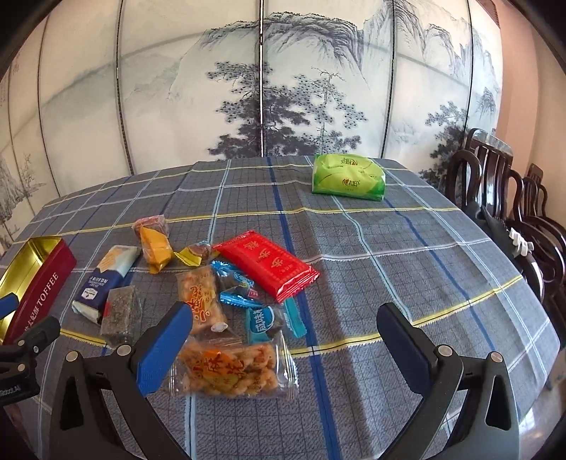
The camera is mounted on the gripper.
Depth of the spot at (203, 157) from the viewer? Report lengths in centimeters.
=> 67.2 centimeters
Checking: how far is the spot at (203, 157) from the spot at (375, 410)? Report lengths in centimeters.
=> 77.3 centimeters
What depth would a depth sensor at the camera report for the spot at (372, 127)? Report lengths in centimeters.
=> 71.2 centimeters
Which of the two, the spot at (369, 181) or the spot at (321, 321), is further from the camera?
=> The spot at (369, 181)
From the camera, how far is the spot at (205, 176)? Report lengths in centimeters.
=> 46.4 centimeters
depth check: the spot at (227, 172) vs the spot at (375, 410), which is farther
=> The spot at (227, 172)
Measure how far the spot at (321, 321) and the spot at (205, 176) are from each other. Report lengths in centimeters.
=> 41.3 centimeters
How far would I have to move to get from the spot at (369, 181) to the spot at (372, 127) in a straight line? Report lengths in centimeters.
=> 51.9 centimeters
